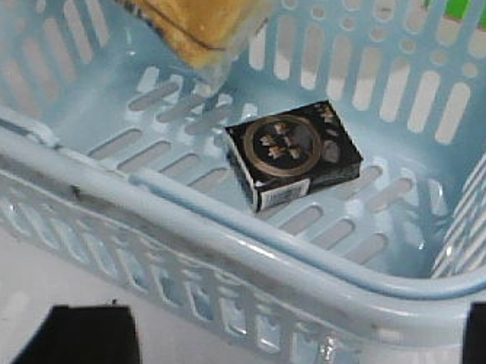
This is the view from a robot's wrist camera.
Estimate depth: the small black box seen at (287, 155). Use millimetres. The small black box seen at (287, 155) sits about 438 millimetres away.
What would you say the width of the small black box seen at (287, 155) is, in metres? roughly 0.074 metres
